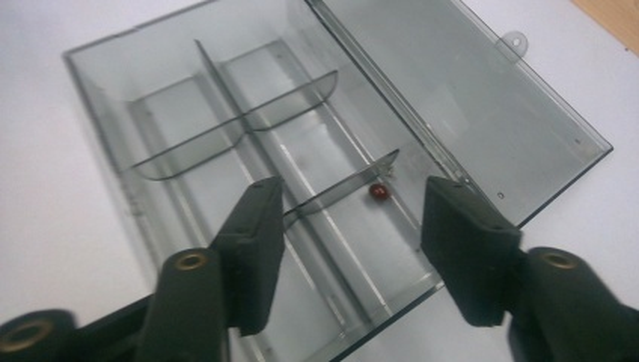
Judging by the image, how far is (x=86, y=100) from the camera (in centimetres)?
14.8

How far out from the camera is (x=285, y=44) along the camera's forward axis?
0.221m

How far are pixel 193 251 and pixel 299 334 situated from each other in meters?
0.106

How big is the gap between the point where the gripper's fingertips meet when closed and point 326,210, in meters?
0.066

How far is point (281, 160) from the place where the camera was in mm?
188

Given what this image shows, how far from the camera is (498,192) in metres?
0.191

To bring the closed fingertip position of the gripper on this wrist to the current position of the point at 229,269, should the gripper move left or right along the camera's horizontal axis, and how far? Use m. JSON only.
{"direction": "left", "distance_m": 0.027}

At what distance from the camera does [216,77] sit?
8.22 inches

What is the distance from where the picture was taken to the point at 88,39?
220 mm

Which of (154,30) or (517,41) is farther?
(517,41)

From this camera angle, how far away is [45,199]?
176mm

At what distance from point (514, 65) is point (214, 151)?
0.209 m

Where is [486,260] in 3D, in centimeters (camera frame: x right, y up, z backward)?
(3.5, -1.7, -6.9)

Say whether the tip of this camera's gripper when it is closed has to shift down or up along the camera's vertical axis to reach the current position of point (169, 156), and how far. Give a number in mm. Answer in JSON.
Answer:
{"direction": "up", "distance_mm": 19}

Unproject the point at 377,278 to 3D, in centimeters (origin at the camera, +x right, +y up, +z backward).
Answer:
(3.0, -5.0, -16.7)

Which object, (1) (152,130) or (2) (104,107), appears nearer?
(2) (104,107)

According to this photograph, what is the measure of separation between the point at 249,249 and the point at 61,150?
18.3 centimetres

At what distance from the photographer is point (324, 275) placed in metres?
0.166

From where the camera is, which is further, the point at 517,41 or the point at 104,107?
the point at 517,41

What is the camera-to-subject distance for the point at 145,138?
192 millimetres

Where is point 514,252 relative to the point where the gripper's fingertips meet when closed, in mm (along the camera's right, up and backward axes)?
(32, -9, 44)

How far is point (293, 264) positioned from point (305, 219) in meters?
0.024

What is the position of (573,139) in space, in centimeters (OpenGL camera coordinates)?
(16.0, 2.6, -20.5)

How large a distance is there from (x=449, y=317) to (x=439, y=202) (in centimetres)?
10.5

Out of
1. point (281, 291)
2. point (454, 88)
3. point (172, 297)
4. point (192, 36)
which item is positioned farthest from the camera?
point (454, 88)

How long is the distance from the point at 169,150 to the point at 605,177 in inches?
9.88

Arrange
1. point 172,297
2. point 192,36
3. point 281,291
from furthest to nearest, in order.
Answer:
point 192,36 > point 281,291 > point 172,297
